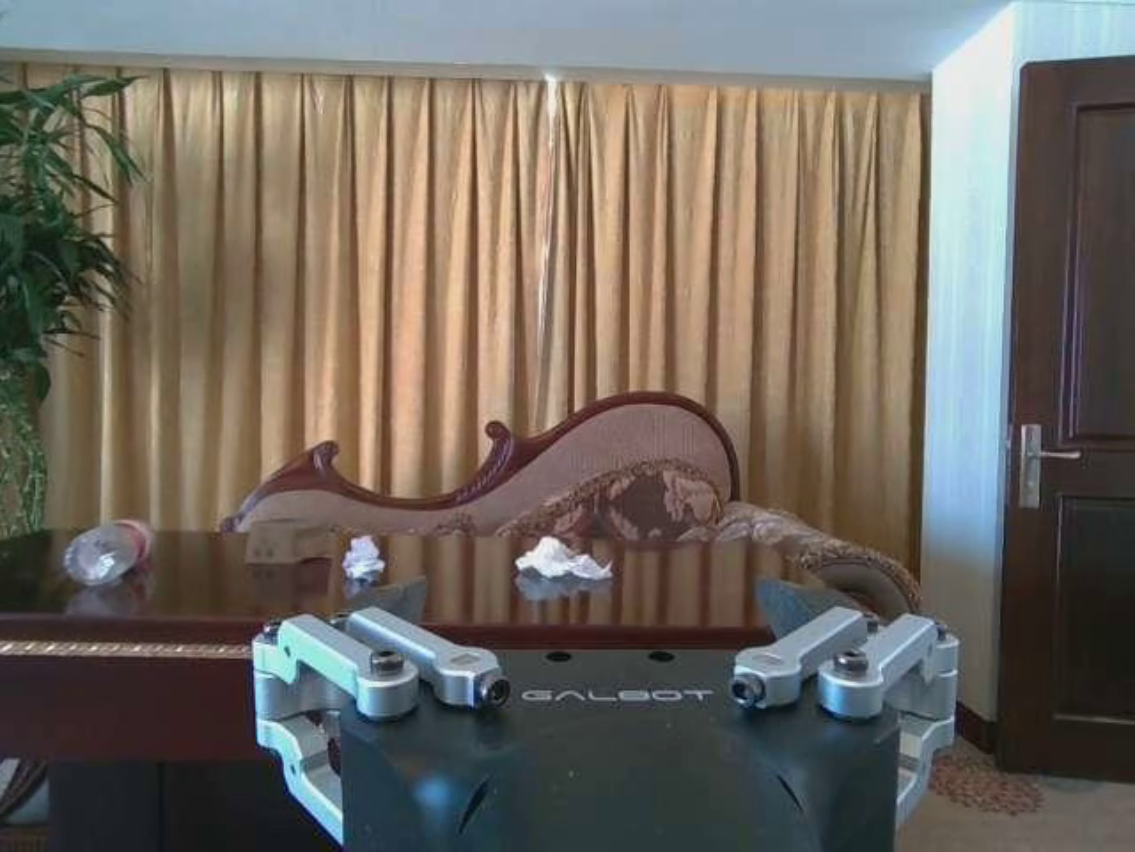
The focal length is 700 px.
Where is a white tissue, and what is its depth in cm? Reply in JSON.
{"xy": [554, 560], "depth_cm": 89.6}
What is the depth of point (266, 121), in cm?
275.0
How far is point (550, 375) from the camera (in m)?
2.799
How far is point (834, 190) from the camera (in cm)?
284.4
